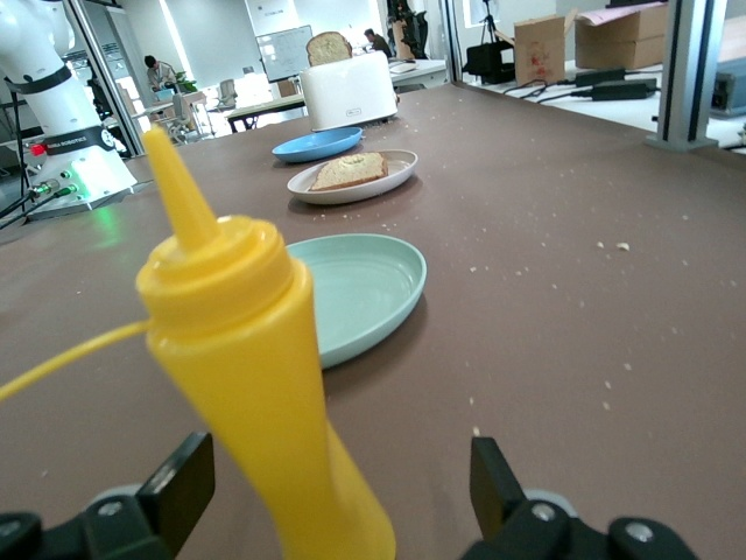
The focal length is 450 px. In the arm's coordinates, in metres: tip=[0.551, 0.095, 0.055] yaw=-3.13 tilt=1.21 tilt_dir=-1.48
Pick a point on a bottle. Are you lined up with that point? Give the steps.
Bottle: pixel (257, 373)
Spot straight below the gripper: (380, 542)
Error right in the image ≈ -0.001 m
Error up in the image ≈ -0.039 m, ignoring height (the point only appears above the landing spot because of the viewpoint)
Image right, in the arm's axes = (cos(yaw), sin(yaw)) = (cos(-3.13), sin(-3.13)) = (-1.000, -0.012)
Image up, in the arm's axes = (-sin(yaw), cos(yaw)) = (0.012, -1.000)
Move = error right * image right + error up * image up = -0.001 * (-1.000, -0.012) + (-0.039) * (0.012, -1.000) = (0.001, 0.039) m
Goal = tip + move = (0.551, 0.095) + (0.001, 0.039) = (0.552, 0.134) m
Distance to move = sqrt(0.001^2 + 0.039^2) = 0.039 m
Lined up (within 0.02 m)? 0.039 >= 0.02, so no
